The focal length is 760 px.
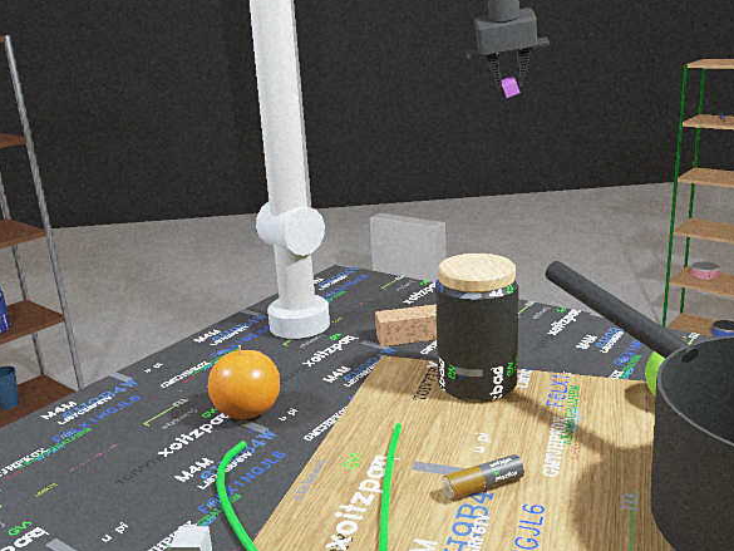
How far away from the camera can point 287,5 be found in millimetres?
857

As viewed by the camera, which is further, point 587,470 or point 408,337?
point 408,337

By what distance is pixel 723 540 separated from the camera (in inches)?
20.75

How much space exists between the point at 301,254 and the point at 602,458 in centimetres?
43.1

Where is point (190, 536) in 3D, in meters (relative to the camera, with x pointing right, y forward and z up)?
(-0.136, 0.591, -0.201)

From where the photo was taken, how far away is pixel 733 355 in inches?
25.71

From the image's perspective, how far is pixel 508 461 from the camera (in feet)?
2.17

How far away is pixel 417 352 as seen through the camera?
0.92 metres

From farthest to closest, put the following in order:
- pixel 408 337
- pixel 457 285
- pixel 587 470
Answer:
pixel 408 337 > pixel 457 285 > pixel 587 470

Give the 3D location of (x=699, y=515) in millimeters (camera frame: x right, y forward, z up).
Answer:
(238, 539, -172)

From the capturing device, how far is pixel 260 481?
0.69m

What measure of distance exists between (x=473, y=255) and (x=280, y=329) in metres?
0.29

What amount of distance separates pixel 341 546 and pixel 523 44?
772 mm

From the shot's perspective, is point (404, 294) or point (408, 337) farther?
point (404, 294)

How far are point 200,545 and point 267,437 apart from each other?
7.34 inches

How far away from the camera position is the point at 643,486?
0.65 m

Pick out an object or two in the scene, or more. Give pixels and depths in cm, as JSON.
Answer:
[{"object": "box", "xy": [405, 325], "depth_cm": 93.2}, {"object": "block", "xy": [191, 549], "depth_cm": 58.1}, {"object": "battery", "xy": [482, 476], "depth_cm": 64.8}]

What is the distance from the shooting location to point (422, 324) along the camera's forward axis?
36.81 inches
